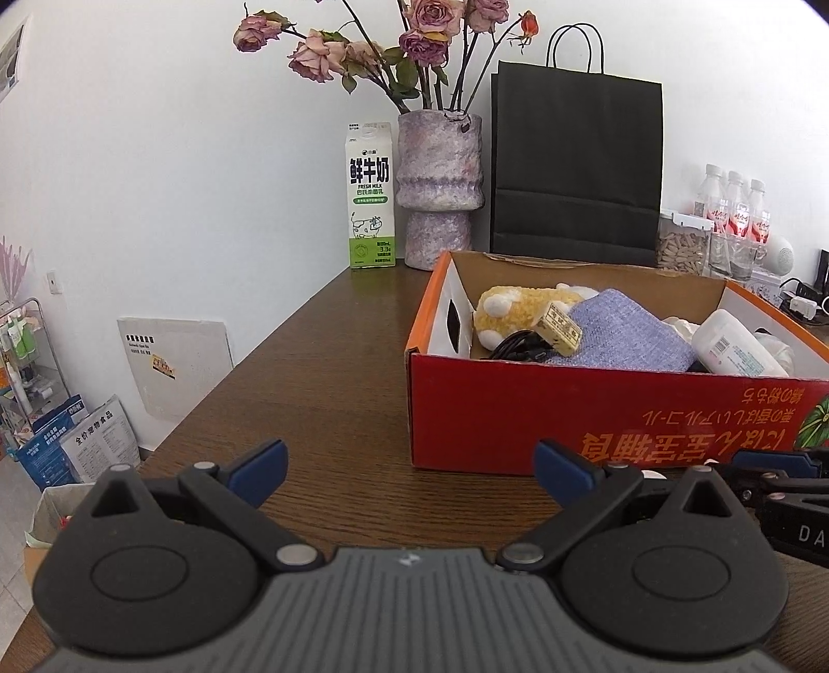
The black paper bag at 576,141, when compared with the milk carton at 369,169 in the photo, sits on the right.
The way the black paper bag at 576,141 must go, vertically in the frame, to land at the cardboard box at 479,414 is down.
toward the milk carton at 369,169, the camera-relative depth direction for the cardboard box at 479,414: farther
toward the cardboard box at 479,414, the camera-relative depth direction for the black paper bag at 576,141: closer
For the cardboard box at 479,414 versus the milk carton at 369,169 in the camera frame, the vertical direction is down.
